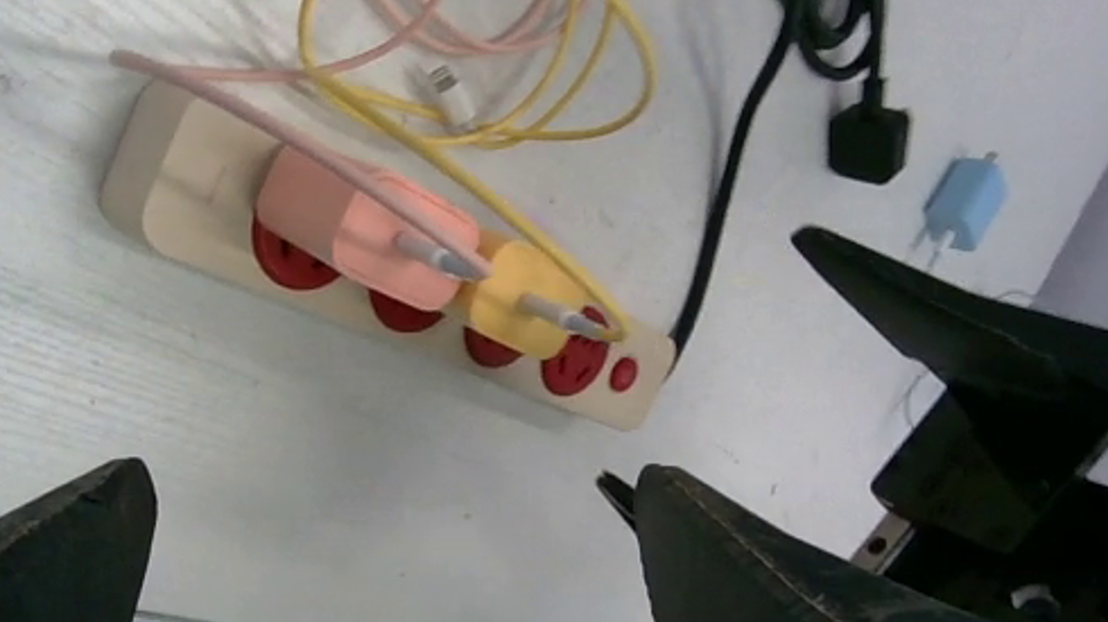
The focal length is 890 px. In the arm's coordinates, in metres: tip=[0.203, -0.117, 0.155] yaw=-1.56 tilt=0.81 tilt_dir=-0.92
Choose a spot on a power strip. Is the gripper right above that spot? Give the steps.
Power strip: at (186, 170)
Where the gripper would land: (82, 279)
Gap right in the image ≈ 0.021 m
Gap up in the image ≈ 0.032 m
Image right, in the arm's axes = (cos(yaw), sin(yaw)) = (cos(-1.56), sin(-1.56)) = (0.011, -1.000)
Image up, in the arm's axes = (-sin(yaw), cos(yaw)) = (1.000, 0.011)
Move = gap right × image right + gap up × image up = 0.021 × (0.011, -1.000) + 0.032 × (1.000, 0.011) = (0.032, -0.021) m
New position = tip + move = (0.203, -0.117) + (0.032, -0.021) = (0.235, -0.138) m
Distance to move = √(0.032² + (-0.021)²) = 0.038 m
Lined up (within 0.02 m)? 0.038 ≥ 0.02, so no
